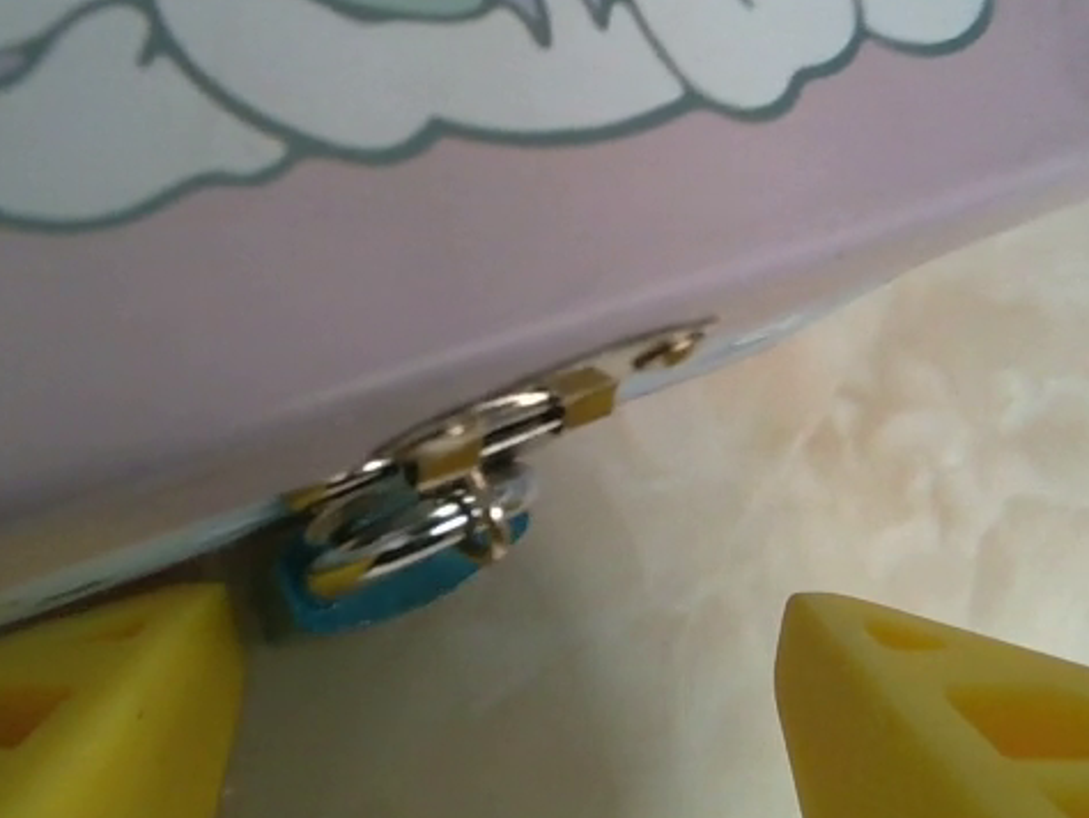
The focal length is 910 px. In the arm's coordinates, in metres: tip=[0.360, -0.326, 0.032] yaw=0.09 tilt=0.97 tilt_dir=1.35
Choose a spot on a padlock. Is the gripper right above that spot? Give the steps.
Padlock: pixel (380, 589)
Spot straight below the gripper: (458, 646)
Error right in the image ≈ -0.013 m
Error up in the image ≈ 0.004 m
Image right, in the arm's axes = (cos(yaw), sin(yaw)) = (cos(0.09), sin(0.09)) = (0.996, 0.090)
Image up, in the arm's axes = (-sin(yaw), cos(yaw)) = (-0.090, 0.996)
Move = error right × image right + error up × image up = -0.013 × (0.996, 0.090) + 0.004 × (-0.090, 0.996) = (-0.013, 0.003) m
Goal = tip + move = (0.360, -0.326) + (-0.013, 0.003) = (0.347, -0.323) m
Length of the move = √((-0.013)² + 0.003²) = 0.013 m
Lined up (within 0.02 m)? 0.013 < 0.02, so yes
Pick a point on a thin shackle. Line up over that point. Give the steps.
Thin shackle: pixel (389, 522)
Spot straight below the gripper: (458, 646)
Error right in the image ≈ -0.015 m
Error up in the image ≈ 0.008 m
Image right, in the arm's axes = (cos(yaw), sin(yaw)) = (cos(0.09), sin(0.09)) = (0.996, 0.090)
Image up, in the arm's axes = (-sin(yaw), cos(yaw)) = (-0.090, 0.996)
Move = error right × image right + error up × image up = -0.015 × (0.996, 0.090) + 0.008 × (-0.090, 0.996) = (-0.016, 0.007) m
Goal = tip + move = (0.360, -0.326) + (-0.016, 0.007) = (0.344, -0.319) m
Length of the move = √((-0.016)² + 0.007²) = 0.017 m
Already lined up (within 0.02 m)? 0.017 < 0.02, so yes
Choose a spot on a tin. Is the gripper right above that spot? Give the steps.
Tin: pixel (476, 251)
Spot straight below the gripper: (458, 646)
Error right in the image ≈ -0.024 m
Error up in the image ≈ 0.013 m
Image right, in the arm's axes = (cos(yaw), sin(yaw)) = (cos(0.09), sin(0.09)) = (0.996, 0.090)
Image up, in the arm's axes = (-sin(yaw), cos(yaw)) = (-0.090, 0.996)
Move = error right × image right + error up × image up = -0.024 × (0.996, 0.090) + 0.013 × (-0.090, 0.996) = (-0.025, 0.011) m
Goal = tip + move = (0.360, -0.326) + (-0.025, 0.011) = (0.335, -0.315) m
Length of the move = √((-0.025)² + 0.011²) = 0.027 m
Lined up (within 0.02 m)? 0.027 ≥ 0.02, so no
